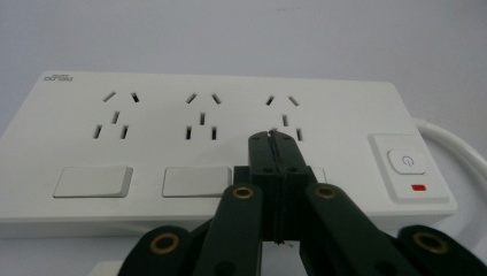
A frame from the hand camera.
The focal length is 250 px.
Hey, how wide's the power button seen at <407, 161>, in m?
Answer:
About 0.018 m.
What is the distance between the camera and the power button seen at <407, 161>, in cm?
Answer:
About 12.3 cm.
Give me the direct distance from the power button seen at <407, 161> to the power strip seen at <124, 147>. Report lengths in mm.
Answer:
About 138 mm.
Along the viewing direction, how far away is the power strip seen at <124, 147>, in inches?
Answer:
About 4.6 in.
